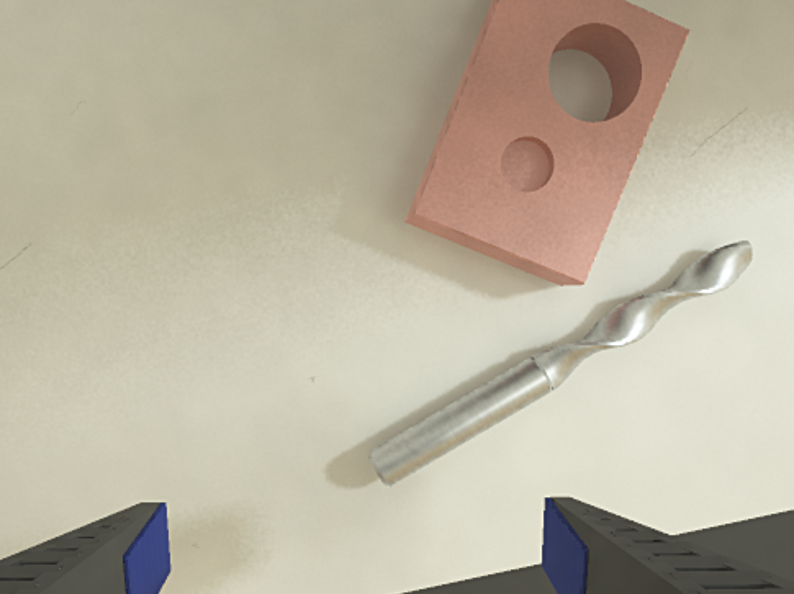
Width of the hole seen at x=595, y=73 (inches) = 0.9
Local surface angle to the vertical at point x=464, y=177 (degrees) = 90
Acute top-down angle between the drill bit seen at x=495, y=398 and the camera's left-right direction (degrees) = 30
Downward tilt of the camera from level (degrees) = 83
